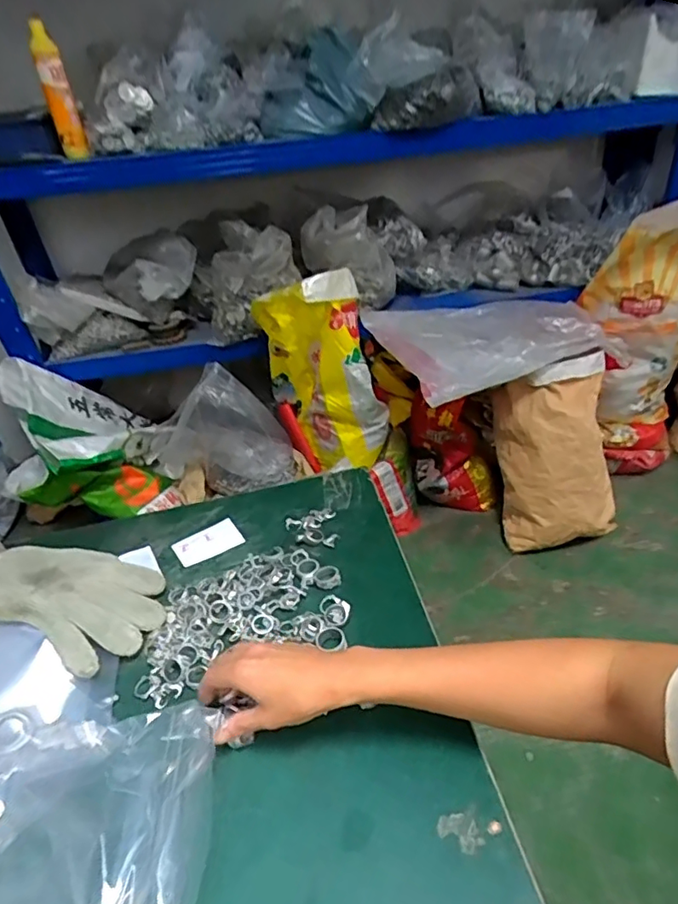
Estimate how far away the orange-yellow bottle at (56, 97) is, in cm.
124.4
